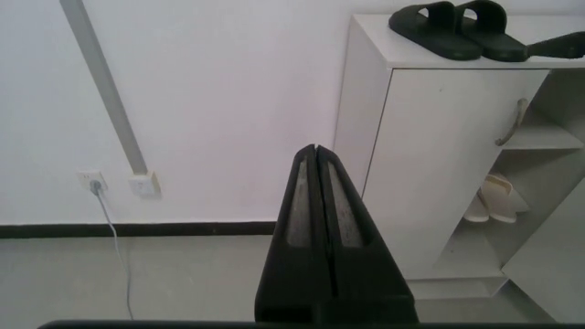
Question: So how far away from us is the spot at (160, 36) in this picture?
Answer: Roughly 59.2 centimetres.

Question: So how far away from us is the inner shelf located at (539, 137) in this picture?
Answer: Roughly 60.8 centimetres.

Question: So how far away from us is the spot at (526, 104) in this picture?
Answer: Roughly 43.0 centimetres.

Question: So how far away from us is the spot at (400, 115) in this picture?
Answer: Roughly 42.9 centimetres.

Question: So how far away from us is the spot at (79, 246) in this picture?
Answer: Roughly 92.8 centimetres.

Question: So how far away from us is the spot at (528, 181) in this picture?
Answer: Roughly 71.1 centimetres.

